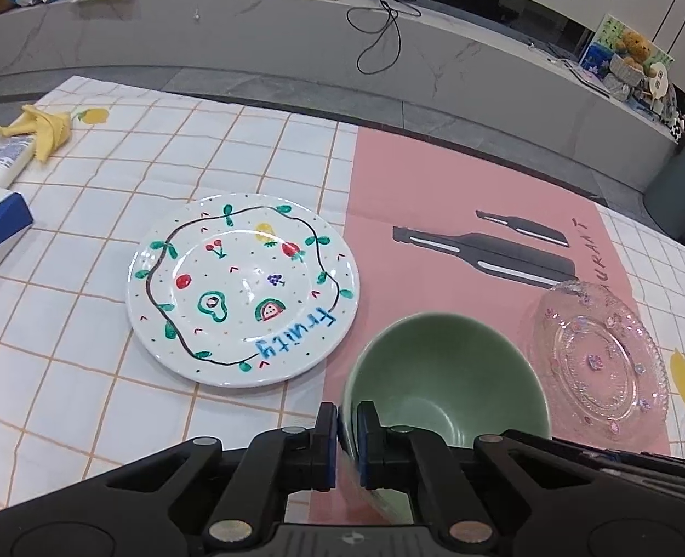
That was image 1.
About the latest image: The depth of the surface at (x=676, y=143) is 1118 millimetres.
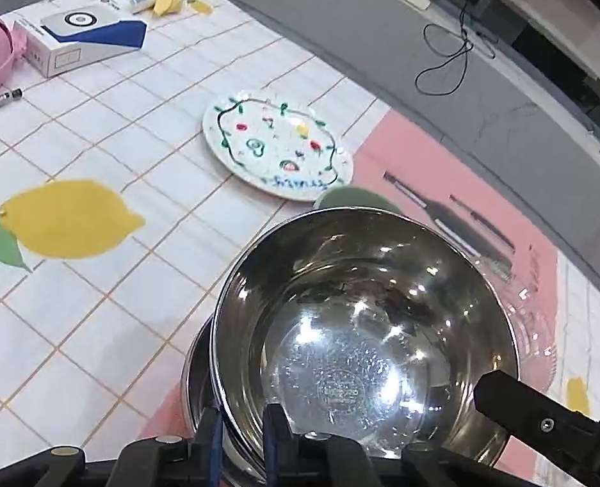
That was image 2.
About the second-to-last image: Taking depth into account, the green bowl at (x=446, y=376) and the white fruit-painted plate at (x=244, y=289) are 129 millimetres apart.
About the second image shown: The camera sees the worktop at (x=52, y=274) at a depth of 268 millimetres.
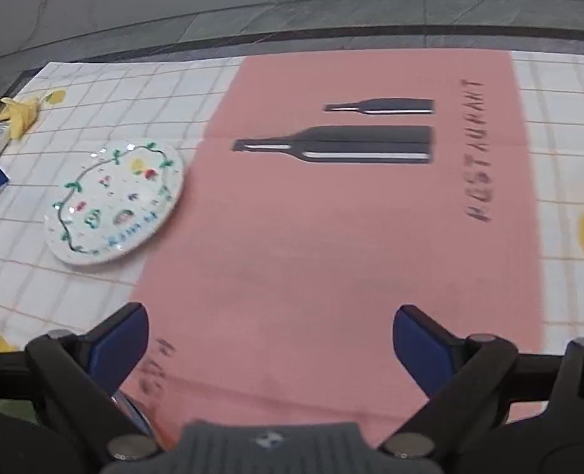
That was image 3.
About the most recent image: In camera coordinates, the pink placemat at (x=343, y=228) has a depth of 322 millimetres.
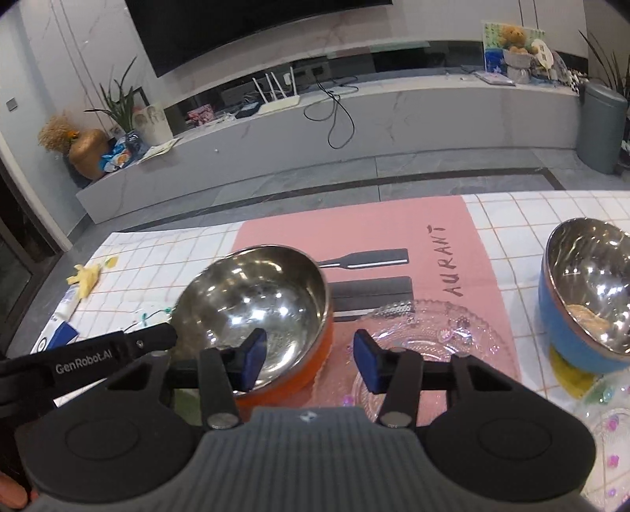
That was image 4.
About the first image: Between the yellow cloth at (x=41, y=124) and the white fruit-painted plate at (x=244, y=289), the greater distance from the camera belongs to the yellow cloth.
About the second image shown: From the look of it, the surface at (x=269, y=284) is 184 millimetres from the camera.
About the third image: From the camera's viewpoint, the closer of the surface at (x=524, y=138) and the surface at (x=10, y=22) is the surface at (x=524, y=138).
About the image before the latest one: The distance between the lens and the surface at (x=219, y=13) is 1402 millimetres.
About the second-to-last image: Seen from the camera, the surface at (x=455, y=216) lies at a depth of 306 millimetres.
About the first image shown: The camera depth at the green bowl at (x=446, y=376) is 184 millimetres.
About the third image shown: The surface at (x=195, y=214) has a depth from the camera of 363 millimetres.
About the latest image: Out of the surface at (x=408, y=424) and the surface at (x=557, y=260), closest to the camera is the surface at (x=408, y=424).
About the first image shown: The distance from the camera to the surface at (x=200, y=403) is 199 millimetres.
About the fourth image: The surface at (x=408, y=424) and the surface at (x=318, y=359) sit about 124 millimetres from each other.
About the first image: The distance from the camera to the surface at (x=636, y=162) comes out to 1241 millimetres.
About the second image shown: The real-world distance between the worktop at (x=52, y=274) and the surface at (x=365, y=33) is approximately 1371 millimetres.
